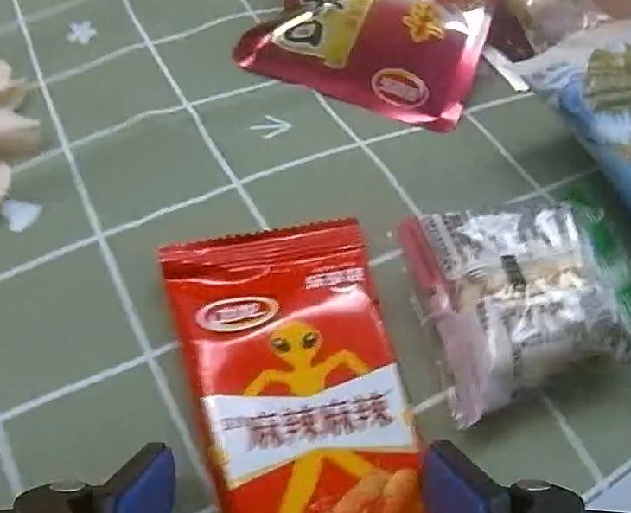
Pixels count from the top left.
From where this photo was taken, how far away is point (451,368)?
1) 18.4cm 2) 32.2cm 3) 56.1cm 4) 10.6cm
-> 1)
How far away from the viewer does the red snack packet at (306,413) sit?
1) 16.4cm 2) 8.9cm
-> 1)
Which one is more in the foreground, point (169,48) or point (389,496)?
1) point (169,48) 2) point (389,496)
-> 2)
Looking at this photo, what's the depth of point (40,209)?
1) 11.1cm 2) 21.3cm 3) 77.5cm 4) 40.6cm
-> 2)
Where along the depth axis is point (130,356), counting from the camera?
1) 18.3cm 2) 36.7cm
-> 1)
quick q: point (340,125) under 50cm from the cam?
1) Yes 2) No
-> 1)
